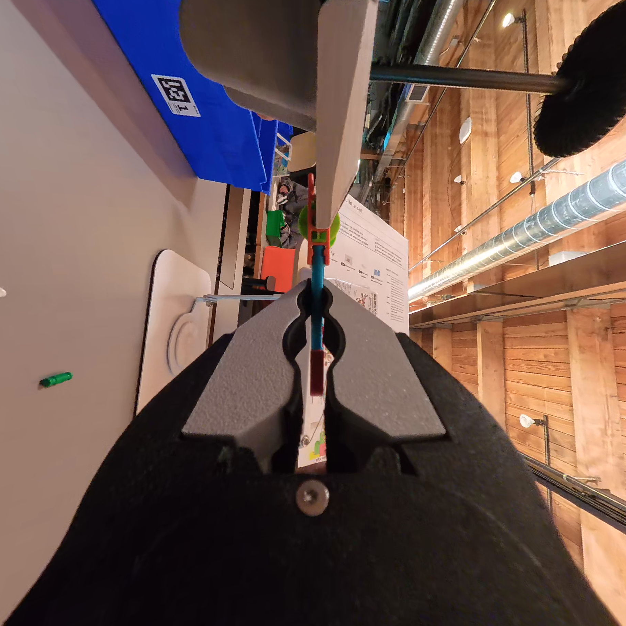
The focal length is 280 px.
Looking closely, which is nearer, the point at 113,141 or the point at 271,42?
the point at 271,42

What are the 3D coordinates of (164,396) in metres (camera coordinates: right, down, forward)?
(-0.039, 0.022, 0.073)

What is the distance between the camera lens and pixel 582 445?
6.889ft

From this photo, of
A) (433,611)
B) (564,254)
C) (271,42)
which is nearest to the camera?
(433,611)

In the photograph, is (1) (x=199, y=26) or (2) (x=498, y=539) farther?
(1) (x=199, y=26)

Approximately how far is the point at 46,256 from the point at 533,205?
13.053ft

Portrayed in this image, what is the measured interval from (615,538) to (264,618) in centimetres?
331.9

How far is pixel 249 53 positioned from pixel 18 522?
284 millimetres

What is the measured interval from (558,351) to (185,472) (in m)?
3.534

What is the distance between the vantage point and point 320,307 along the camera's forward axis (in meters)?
0.125

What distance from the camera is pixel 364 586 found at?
0.133ft

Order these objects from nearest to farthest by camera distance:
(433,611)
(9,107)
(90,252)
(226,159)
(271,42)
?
(433,611) < (271,42) < (9,107) < (90,252) < (226,159)

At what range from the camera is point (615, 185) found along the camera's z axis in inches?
57.14

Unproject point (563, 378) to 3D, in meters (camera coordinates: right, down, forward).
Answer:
(2.347, 0.605, 2.565)

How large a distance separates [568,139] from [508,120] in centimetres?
358.7

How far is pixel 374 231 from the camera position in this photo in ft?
1.558

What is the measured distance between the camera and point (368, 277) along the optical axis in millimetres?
455

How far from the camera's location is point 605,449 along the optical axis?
6.771 ft

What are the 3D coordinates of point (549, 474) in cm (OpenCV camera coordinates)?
(187.7, 127.6, 218.4)

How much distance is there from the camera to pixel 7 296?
160 mm

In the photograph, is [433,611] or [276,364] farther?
[276,364]

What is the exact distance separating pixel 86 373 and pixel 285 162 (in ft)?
7.411

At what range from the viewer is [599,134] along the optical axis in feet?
2.722
